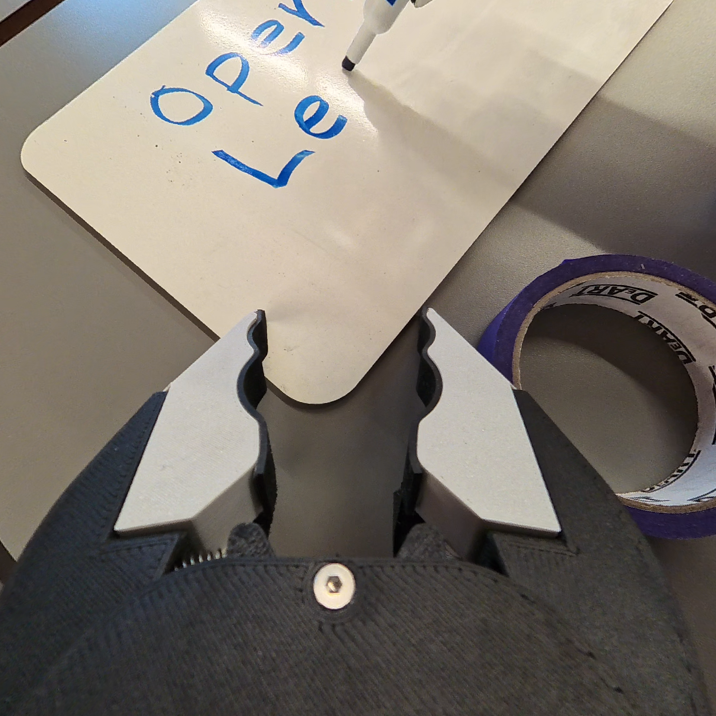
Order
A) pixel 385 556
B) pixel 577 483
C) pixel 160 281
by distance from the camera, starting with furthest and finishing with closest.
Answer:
pixel 160 281 > pixel 385 556 > pixel 577 483

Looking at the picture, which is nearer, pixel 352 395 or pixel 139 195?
pixel 352 395

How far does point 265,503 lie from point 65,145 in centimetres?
22.8

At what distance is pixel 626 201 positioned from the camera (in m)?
0.17

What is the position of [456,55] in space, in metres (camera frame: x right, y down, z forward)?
(0.054, -0.168, 0.189)

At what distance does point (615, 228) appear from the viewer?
0.16 m

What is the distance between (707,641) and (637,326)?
11.1cm

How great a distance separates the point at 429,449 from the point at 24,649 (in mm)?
70

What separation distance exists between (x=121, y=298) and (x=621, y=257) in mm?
212

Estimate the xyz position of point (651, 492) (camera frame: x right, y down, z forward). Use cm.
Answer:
(10.5, 4.8, 13.2)

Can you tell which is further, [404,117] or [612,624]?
[404,117]

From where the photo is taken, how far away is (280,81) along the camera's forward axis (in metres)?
0.19

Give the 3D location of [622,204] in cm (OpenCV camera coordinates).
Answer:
(12.3, -7.3, 16.6)

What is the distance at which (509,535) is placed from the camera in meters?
0.06

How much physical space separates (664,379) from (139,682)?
18.4cm

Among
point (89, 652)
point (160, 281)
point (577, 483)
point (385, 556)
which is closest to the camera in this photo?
point (89, 652)

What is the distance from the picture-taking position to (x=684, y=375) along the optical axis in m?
0.15

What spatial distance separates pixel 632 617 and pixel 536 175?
179 millimetres

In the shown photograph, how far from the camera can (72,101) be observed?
0.19 m

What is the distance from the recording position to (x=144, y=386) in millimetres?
149

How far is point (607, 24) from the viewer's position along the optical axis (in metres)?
0.19

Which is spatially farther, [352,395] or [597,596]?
[352,395]

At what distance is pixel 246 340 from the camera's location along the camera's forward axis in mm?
111
